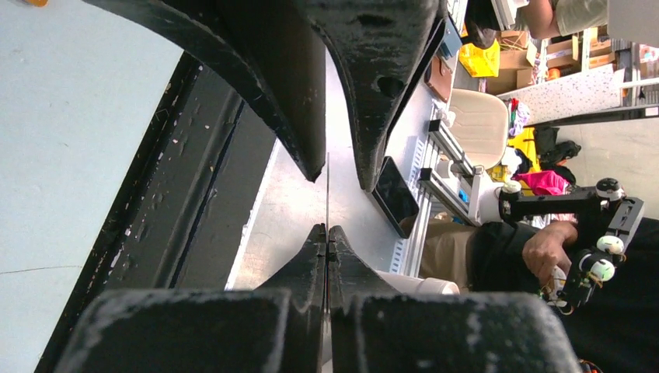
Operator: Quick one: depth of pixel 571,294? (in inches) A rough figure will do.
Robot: 27 in
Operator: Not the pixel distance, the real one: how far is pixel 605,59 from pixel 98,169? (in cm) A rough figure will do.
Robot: 467 cm
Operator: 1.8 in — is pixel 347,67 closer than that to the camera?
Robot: no
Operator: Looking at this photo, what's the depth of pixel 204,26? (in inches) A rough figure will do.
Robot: 3 in
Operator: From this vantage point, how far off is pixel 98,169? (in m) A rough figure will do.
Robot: 0.28 m
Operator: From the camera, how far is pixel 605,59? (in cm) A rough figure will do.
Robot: 351 cm
